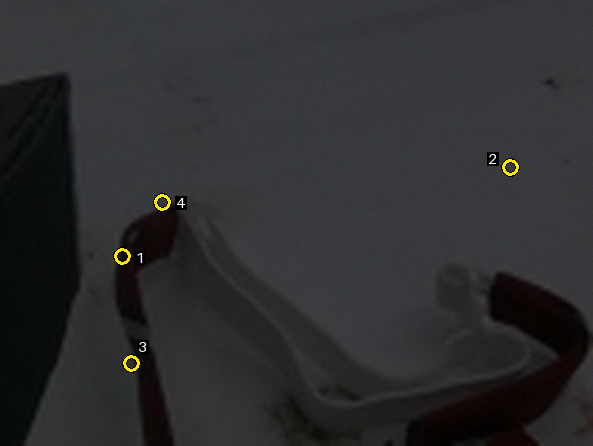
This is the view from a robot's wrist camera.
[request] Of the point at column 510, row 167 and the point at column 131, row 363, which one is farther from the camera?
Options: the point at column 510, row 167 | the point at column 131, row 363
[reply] the point at column 510, row 167
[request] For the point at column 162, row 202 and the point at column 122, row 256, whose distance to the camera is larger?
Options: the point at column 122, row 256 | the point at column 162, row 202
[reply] the point at column 162, row 202
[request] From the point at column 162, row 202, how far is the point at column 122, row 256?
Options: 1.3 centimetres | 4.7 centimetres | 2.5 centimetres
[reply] 4.7 centimetres
